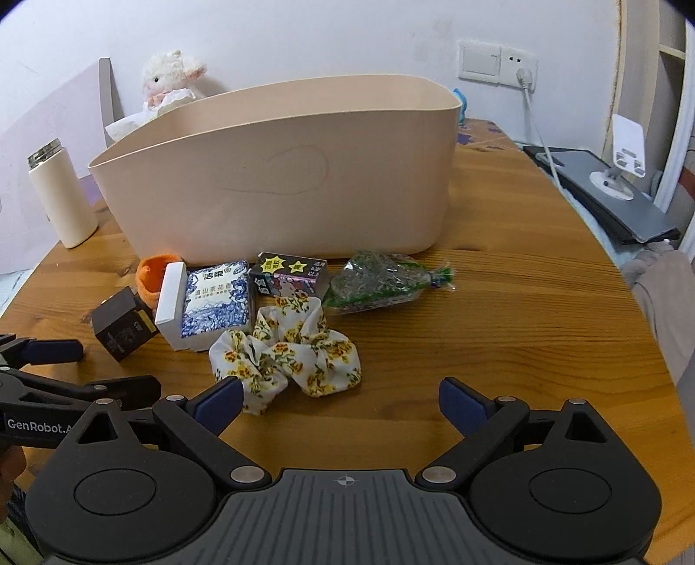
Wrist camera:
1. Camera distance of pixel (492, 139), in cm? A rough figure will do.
47
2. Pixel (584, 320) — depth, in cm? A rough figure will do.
19
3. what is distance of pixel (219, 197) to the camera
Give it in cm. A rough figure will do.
20
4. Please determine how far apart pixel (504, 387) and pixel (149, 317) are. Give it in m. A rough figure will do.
0.24
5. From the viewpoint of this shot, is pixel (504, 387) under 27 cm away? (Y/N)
Y
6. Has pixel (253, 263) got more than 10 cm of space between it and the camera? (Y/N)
Y
